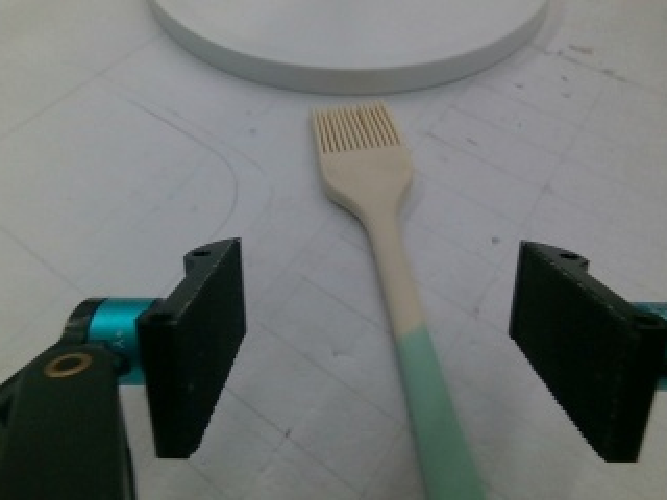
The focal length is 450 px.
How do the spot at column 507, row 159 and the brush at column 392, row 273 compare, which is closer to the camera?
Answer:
Pretty sure it's the brush at column 392, row 273.
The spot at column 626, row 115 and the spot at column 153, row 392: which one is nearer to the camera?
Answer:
Should be the spot at column 153, row 392.
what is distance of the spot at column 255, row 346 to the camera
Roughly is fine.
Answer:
It's roughly 13 centimeters from the lens.
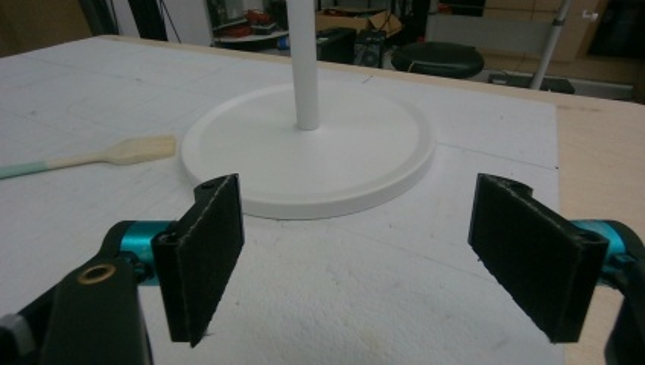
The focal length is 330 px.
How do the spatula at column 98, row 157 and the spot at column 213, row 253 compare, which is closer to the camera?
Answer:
Pretty sure it's the spot at column 213, row 253.
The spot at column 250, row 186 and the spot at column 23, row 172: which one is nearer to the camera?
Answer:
Should be the spot at column 250, row 186.
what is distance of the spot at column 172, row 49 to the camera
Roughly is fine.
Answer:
It's roughly 55 centimeters from the lens.
